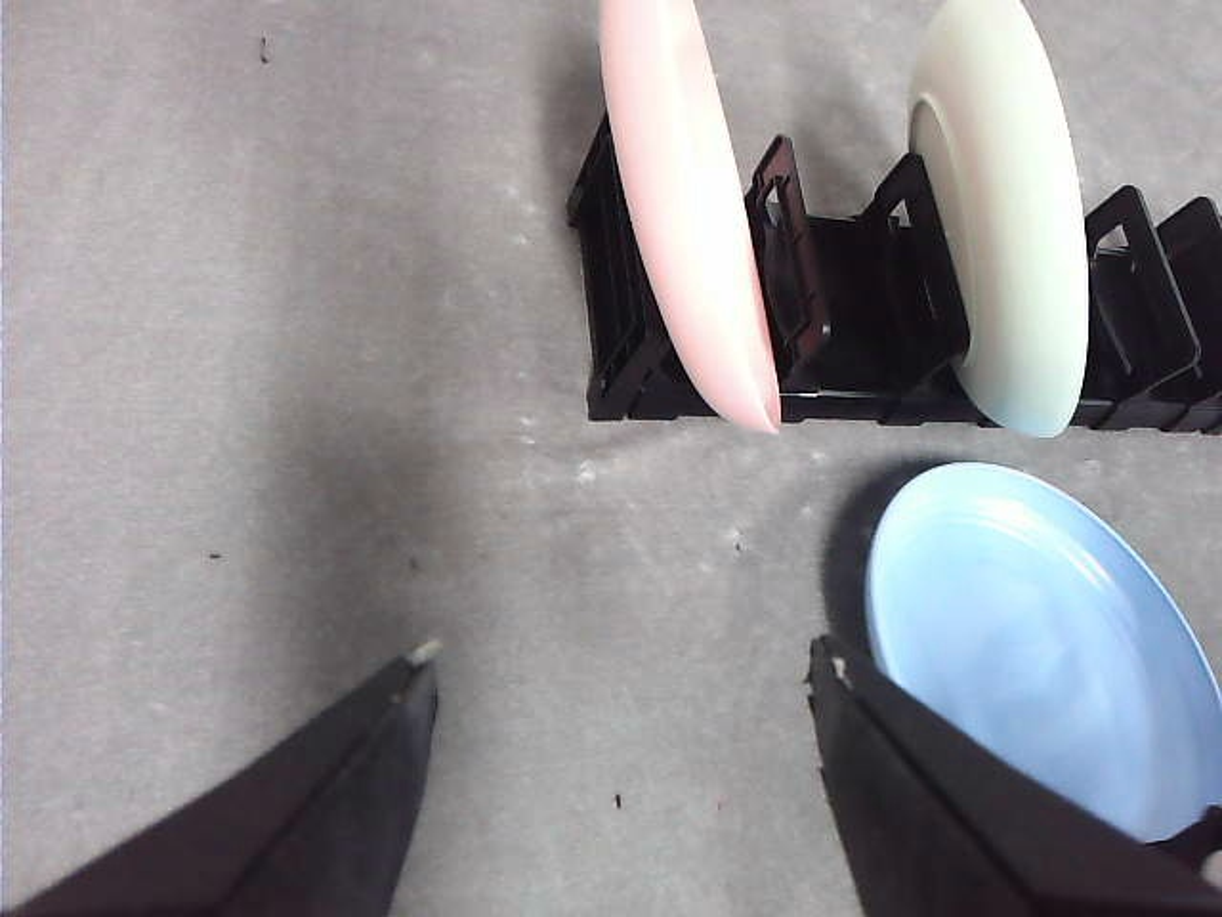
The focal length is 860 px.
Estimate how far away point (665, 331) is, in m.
0.333
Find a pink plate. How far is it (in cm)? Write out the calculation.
Position in the image: (688, 213)
Edge pixels: (635, 228), (743, 204)
Size in pixels = √((743 − 635)² + (228 − 204)²) = 111 px
Actual size ≈ 3.9 cm
Depth = focal length × actual size / size in pixels = 860 × 3.9 / 111 = 30.2 cm
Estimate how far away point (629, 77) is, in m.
0.287
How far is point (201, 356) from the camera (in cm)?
35.4
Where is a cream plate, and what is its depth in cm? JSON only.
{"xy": [1003, 213], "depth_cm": 31.6}
